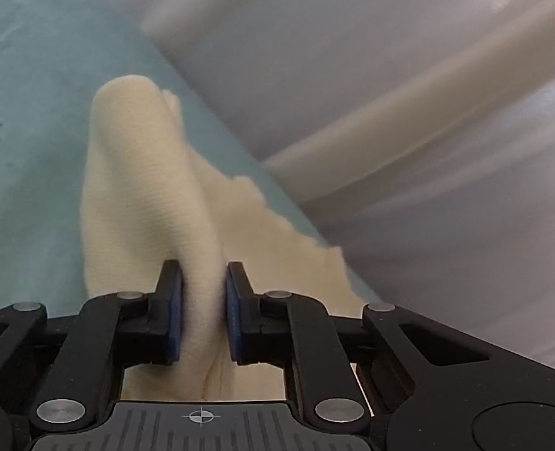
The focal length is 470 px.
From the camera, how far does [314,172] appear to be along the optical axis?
477mm

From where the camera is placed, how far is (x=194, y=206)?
5.59 inches

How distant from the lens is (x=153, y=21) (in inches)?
15.17

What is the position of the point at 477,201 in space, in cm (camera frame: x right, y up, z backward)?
(25.1, 2.2, -55.9)

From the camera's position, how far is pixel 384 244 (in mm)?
611

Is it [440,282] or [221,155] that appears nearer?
[221,155]

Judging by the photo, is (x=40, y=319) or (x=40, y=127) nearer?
(x=40, y=319)

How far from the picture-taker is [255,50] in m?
0.41

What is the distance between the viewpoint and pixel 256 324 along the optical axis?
10.3cm

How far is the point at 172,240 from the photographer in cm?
14.0

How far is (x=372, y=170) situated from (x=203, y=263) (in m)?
0.38

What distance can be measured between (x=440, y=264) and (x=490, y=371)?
1.953 feet

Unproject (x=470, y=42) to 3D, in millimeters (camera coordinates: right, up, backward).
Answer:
(175, 152, -372)

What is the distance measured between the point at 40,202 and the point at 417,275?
1.788 feet

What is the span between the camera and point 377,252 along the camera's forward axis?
0.62 meters

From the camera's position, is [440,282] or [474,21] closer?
[474,21]

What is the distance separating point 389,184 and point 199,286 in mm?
435
